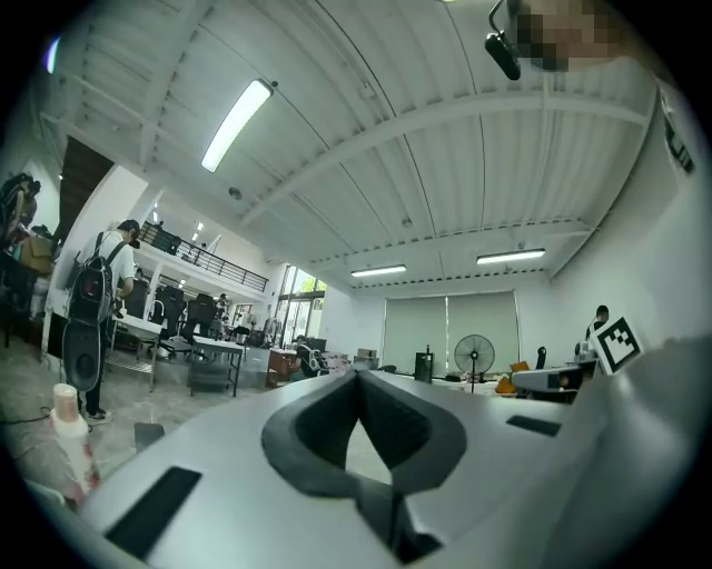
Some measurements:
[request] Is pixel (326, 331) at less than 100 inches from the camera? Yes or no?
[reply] No
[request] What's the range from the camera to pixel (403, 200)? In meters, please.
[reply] Roughly 2.139 meters
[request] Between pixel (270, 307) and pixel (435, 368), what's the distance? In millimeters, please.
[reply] Roughly 6111 millimeters
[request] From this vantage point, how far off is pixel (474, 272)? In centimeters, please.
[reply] Roughly 372.1 centimeters
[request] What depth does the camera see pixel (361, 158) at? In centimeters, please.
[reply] Roughly 163.8 centimeters
